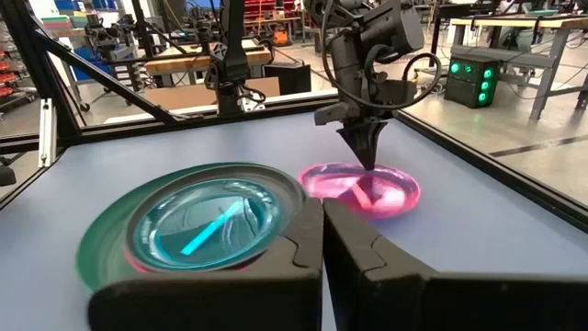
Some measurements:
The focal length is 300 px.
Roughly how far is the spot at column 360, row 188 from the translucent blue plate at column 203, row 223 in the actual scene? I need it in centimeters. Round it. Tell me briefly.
Approximately 22 centimetres.
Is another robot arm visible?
Yes, at the back of the table
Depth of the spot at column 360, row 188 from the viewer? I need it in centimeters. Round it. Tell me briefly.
43 centimetres, roughly.
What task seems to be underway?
Handling and stacking plates
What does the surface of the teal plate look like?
It is shiny and translucent, with a bright streak of reflected light.
